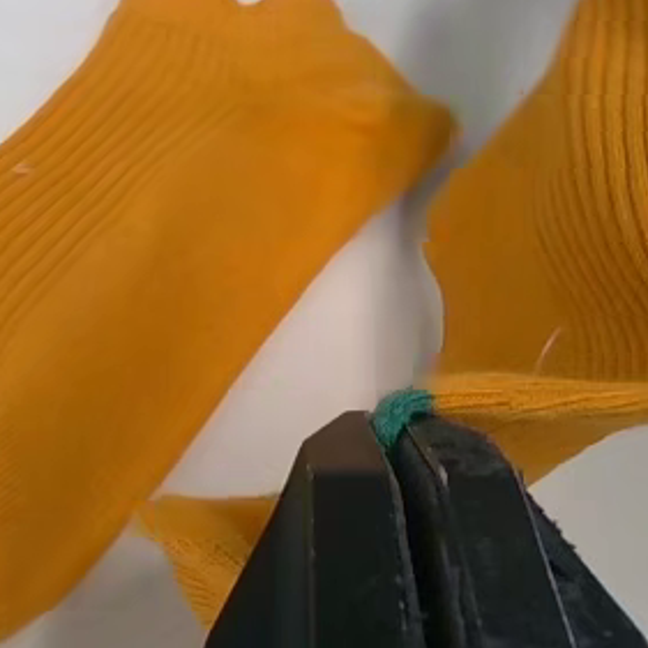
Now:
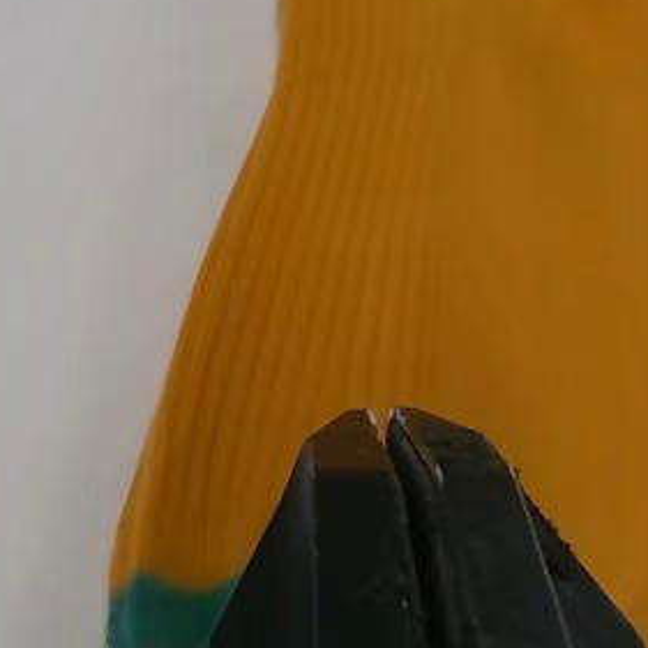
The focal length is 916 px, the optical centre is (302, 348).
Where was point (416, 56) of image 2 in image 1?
[154, 104]
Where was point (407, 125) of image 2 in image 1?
[117, 151]
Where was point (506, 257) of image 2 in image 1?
[137, 272]
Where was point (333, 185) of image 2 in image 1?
[37, 170]
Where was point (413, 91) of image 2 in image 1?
[137, 128]
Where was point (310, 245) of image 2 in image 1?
out of view
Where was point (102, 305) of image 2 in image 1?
out of view
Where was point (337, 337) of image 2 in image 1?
out of view
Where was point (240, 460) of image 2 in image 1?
out of view
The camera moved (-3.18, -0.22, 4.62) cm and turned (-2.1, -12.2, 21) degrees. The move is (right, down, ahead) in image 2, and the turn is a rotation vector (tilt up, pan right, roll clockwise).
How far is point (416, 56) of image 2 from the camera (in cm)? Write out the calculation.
Match in image 1: (154, 104)
Lens distortion: small
Without the rotation = (154, 104) rotated by (2.1, 12.2, -21) degrees = (263, 108)
Disparity in x = 263 - 416 = -153 px
Pixels from centre = 263 - 302 = -39 px
Depth = (focal length * move right - pixels from centre * move ahead) / disparity = (916 * (-3.18) - (-39) * 4.62) / (-153) = (-2912.88 - (-180.18)) / (-153) = -2732.7 / (-153) = 17.9 cm
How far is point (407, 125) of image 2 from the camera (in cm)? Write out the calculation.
Match in image 1: (117, 151)
Lens distortion: small
Without the rotation = (117, 151) rotated by (2.1, 12.2, -21) degrees = (247, 165)
Disparity in x = 247 - 407 = -160 px
Pixels from centre = 247 - 302 = -55 px
Depth = (focal length * move right - pixels from centre * move ahead) / disparity = (916 * (-3.18) - (-55) * 4.62) / (-160) = (-2912.88 - (-254.1)) / (-160) = -2658.78 / (-160) = 16.6 cm
